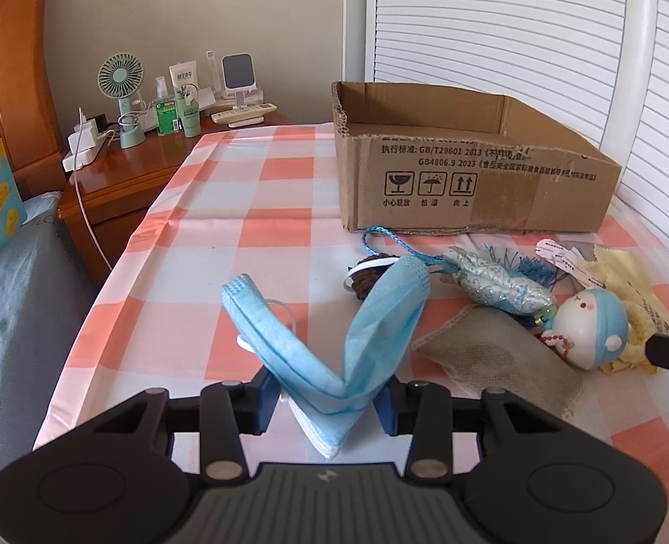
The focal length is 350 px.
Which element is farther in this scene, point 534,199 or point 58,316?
point 58,316

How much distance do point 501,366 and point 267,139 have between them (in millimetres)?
394

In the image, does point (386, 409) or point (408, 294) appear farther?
point (408, 294)

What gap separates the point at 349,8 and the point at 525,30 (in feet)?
1.881

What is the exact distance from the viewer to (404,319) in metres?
0.139

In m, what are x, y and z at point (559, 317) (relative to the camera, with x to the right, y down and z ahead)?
(0.127, 0.025, 0.166)

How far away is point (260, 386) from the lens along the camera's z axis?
0.351 feet

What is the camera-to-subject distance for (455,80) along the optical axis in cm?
65.9

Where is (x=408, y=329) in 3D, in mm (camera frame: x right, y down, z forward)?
(30, 23, 137)

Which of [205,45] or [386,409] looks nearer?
[386,409]

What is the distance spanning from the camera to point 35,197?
53.0cm

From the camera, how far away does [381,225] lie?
0.855 feet

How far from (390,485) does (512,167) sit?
0.243 m

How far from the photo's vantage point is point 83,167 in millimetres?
568

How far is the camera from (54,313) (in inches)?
15.77

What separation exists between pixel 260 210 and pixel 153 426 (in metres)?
0.245

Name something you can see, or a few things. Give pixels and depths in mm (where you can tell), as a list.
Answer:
- cluttered nightstand (143, 167): 529 mm
- wooden headboard (17, 63)
- blue face mask (334, 398): 115 mm

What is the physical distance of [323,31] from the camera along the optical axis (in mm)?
843
